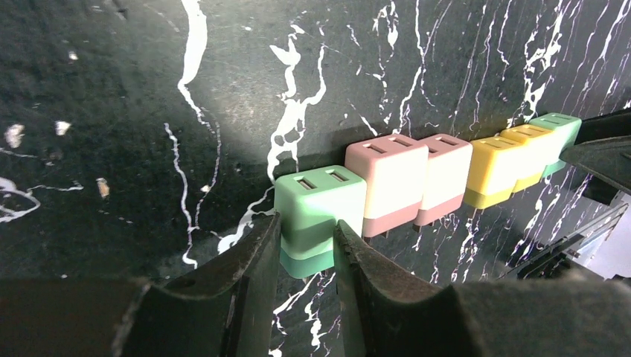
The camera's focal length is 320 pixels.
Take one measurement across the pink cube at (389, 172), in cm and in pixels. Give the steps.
True size ~ 4.9 cm
Edge pixels: (381, 137), (403, 223)
Size in pixels = sqrt((403 - 381)**2 + (223 - 137)**2) = 89 px
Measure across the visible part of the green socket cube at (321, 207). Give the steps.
True size ~ 4.9 cm
Edge pixels: (317, 169), (328, 267)
Size in pixels = sqrt((328 - 317)**2 + (267 - 169)**2) = 99 px
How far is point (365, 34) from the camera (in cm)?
14.5
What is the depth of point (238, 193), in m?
0.146
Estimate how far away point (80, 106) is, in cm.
10.0
